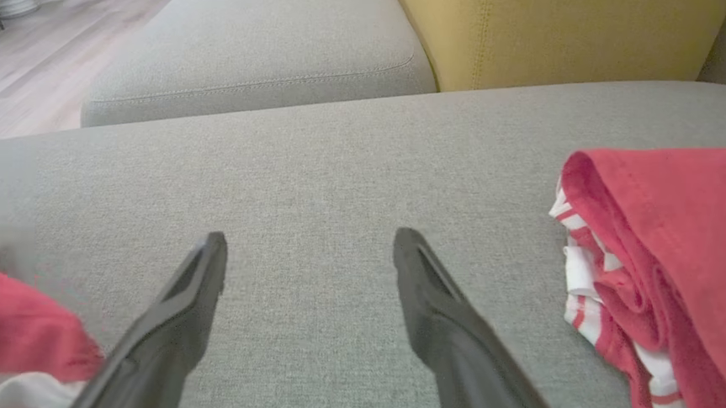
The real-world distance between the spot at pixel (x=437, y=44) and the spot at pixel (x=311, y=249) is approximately 0.49 metres.
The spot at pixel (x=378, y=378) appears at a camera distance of 0.20 metres.
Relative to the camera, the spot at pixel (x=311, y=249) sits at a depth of 0.26 metres.
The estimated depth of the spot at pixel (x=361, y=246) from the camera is 0.26 metres.
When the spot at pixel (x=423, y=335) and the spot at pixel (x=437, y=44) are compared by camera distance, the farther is the spot at pixel (x=437, y=44).
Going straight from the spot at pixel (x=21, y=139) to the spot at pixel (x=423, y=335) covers 0.57 metres.
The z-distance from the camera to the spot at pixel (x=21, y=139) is 0.45 metres.
